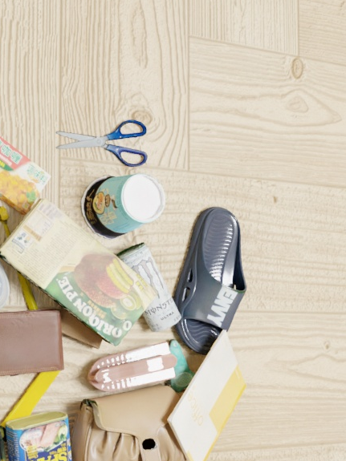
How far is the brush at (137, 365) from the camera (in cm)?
120.7
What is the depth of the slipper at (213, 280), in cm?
128.5
